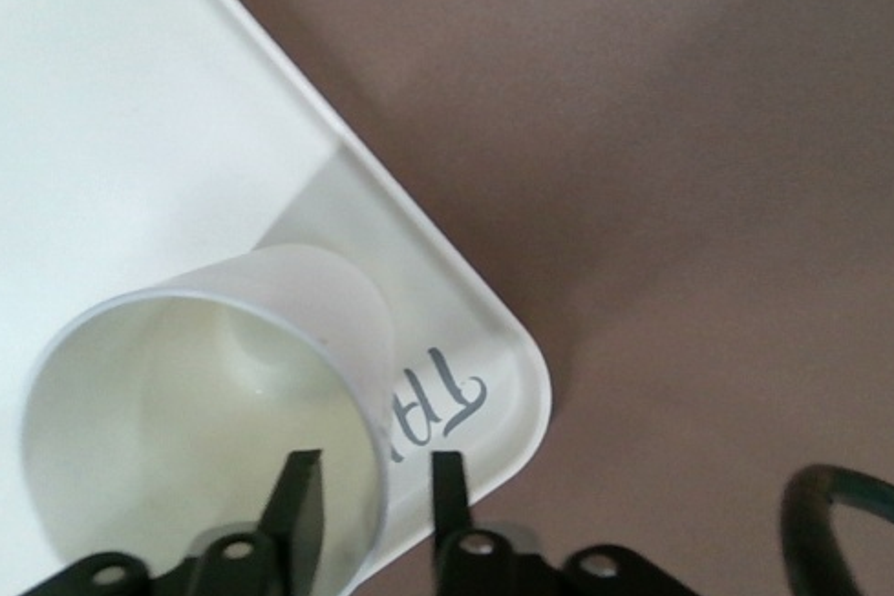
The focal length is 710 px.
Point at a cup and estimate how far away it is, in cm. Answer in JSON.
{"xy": [174, 397], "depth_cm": 19.2}
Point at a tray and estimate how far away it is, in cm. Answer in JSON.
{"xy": [70, 127], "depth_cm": 21.1}
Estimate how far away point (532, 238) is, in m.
0.209
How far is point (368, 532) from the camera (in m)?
0.146
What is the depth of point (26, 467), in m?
0.142
